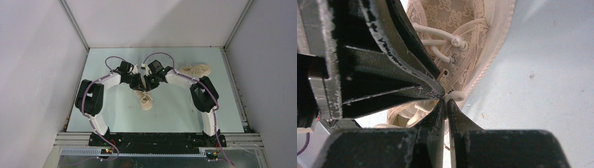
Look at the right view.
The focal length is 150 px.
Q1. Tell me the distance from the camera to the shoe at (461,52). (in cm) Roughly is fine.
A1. 13 cm

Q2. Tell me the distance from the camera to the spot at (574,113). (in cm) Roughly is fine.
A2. 16 cm

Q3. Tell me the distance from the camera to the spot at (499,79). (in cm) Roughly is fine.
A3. 18 cm

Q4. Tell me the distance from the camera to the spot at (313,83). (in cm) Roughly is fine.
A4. 6 cm

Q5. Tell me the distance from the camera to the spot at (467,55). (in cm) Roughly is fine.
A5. 13 cm

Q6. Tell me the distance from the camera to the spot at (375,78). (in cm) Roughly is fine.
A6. 9 cm

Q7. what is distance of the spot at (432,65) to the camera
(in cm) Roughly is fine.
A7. 13 cm

